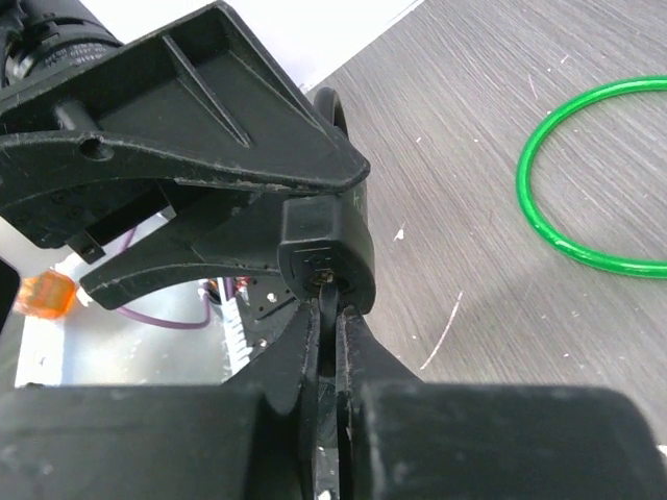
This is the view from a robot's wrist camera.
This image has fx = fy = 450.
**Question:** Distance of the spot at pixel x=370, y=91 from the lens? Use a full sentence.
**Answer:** Looking through the camera, the spot at pixel x=370, y=91 is about 603 mm away.

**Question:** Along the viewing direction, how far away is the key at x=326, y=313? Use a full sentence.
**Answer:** From the lens, the key at x=326, y=313 is about 129 mm away.

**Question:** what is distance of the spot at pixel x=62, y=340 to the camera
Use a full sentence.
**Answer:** The spot at pixel x=62, y=340 has a depth from the camera of 749 mm.

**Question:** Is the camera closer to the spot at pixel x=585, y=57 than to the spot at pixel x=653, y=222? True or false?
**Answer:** False.

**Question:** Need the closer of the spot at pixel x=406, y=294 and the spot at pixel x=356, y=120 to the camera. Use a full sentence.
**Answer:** Of the spot at pixel x=406, y=294 and the spot at pixel x=356, y=120, the lower depth value goes to the spot at pixel x=406, y=294.

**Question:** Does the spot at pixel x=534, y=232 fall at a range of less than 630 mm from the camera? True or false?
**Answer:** True.

